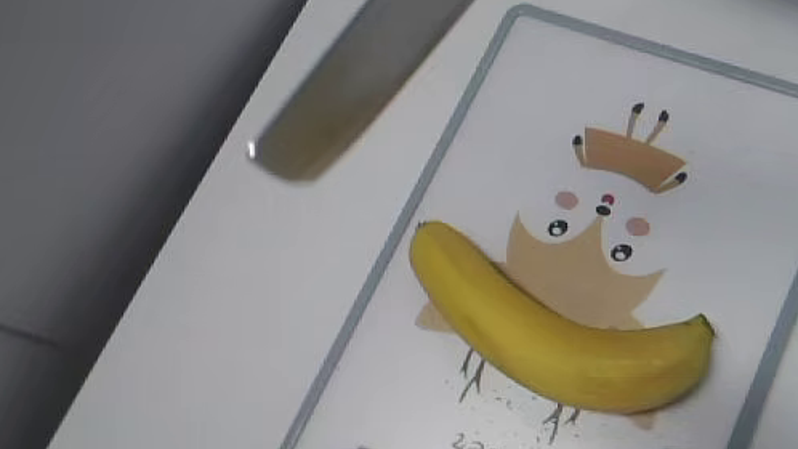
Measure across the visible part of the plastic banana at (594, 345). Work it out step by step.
True span ≈ 14.2 cm
Endpoints: (422, 285), (698, 382)
Span in the image = √((698 - 422)² + (382 - 285)²) = 293 px
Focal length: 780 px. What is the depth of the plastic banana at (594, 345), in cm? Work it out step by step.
Depth = focal length × true span / span in the image = 780 × 14.2 / 293 = 37.8 cm
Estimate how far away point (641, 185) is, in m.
0.418
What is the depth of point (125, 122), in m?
0.460
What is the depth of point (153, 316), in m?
0.469
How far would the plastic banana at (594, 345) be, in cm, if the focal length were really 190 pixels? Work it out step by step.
Depth = focal length × true span / span in the image = 190 × 14.2 / 293 = 9.2 cm
